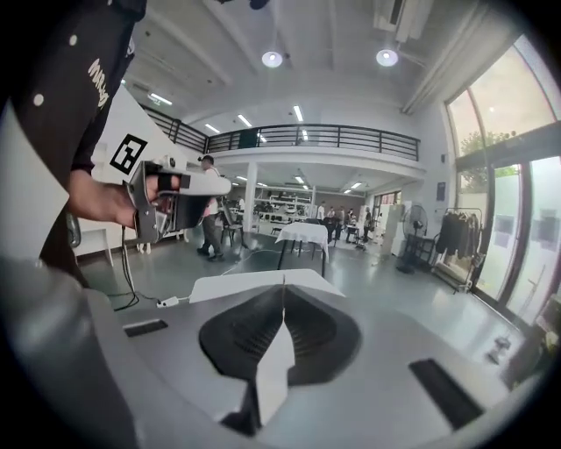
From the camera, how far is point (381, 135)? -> Depth: 3033 millimetres.
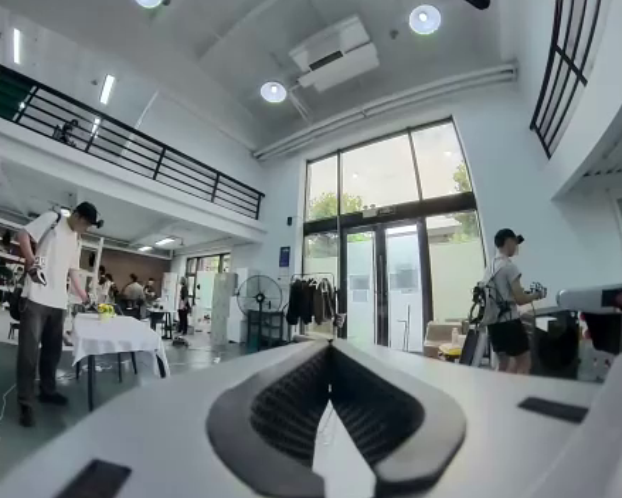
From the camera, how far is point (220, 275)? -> Depth: 5316 millimetres.
